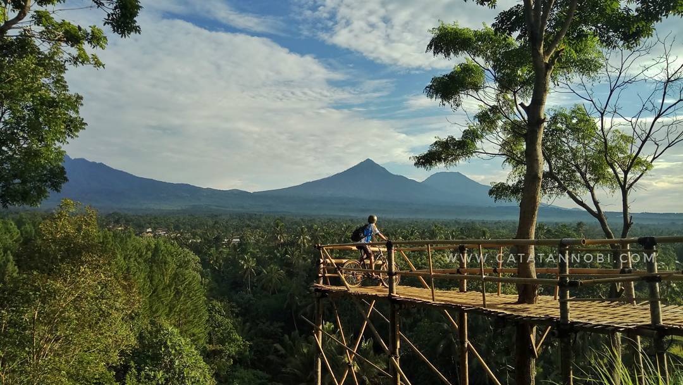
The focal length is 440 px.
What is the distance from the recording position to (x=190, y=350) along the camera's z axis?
24.3 m

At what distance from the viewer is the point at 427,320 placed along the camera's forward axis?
105 ft

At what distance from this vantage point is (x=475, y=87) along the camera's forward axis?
1094cm

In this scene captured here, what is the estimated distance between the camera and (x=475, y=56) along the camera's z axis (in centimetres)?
1081

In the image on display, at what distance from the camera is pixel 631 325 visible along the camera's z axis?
169 inches

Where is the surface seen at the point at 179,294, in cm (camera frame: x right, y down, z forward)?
(-1235, 781, 3347)

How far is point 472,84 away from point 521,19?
79.6 inches

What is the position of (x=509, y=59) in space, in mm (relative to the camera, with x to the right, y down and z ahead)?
(3744, -2969, 9766)

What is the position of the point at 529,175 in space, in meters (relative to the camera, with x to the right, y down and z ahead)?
(3.14, -0.29, 7.30)

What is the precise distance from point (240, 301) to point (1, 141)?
134ft

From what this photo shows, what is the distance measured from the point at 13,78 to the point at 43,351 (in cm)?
1019

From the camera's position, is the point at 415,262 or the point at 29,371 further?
the point at 415,262

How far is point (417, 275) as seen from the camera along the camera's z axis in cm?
788

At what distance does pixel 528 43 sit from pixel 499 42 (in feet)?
4.11

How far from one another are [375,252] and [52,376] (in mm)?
11245

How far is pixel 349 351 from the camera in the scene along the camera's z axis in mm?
8422

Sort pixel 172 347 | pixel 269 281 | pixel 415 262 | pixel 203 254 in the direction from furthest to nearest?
pixel 203 254 > pixel 269 281 > pixel 415 262 > pixel 172 347

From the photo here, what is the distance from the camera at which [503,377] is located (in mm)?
24891

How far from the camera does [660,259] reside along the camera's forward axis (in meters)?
37.6

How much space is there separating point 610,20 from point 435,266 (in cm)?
2313

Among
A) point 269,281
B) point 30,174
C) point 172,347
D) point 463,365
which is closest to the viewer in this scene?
point 463,365

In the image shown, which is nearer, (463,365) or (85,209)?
(463,365)

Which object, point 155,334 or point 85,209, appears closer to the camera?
point 85,209
